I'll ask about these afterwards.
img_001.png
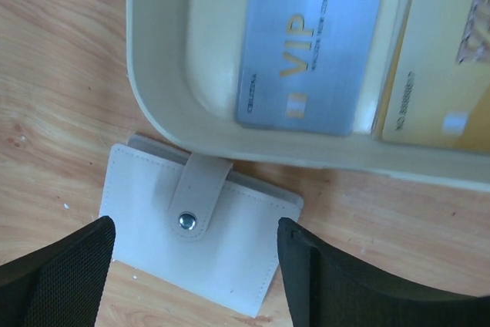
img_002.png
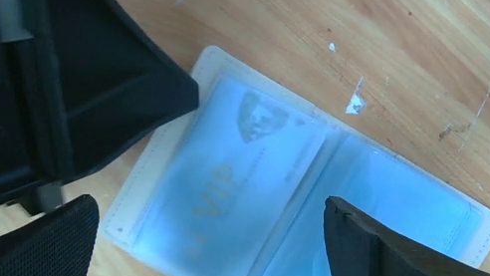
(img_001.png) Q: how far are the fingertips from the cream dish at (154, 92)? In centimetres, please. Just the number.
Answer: 6.2
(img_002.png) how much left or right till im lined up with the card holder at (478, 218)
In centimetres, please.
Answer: right: 12.1
